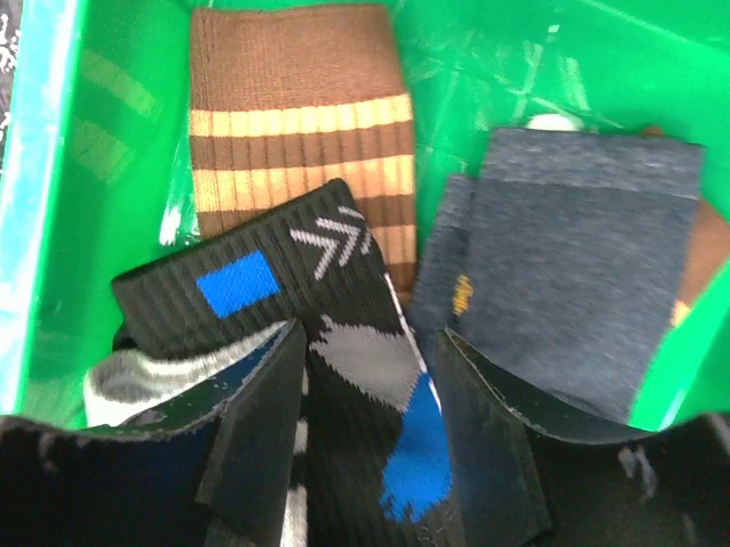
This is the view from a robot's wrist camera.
With pixel columns counted from the left edge, is the green bin seen at (34, 171)'s column minus the centre column positive or negative?
negative

If you stood opposite the camera facing the lens, which side is the green bin seen at (34, 171) on, left or right?
right

